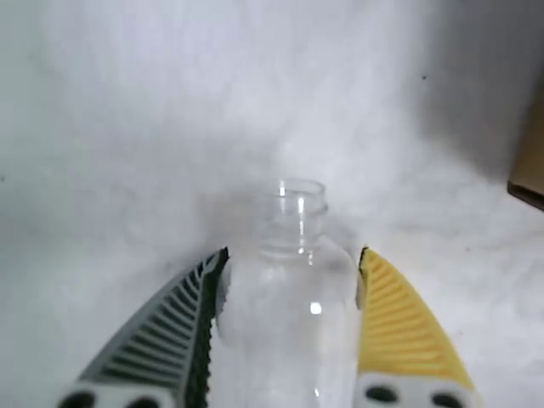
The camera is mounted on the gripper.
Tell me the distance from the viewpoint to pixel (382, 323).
96 mm

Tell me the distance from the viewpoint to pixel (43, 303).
139 mm

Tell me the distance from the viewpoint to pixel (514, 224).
133 mm

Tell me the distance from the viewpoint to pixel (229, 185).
131 mm

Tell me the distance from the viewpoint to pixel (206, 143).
128 mm

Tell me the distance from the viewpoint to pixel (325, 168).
129 mm

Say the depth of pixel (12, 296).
139 mm

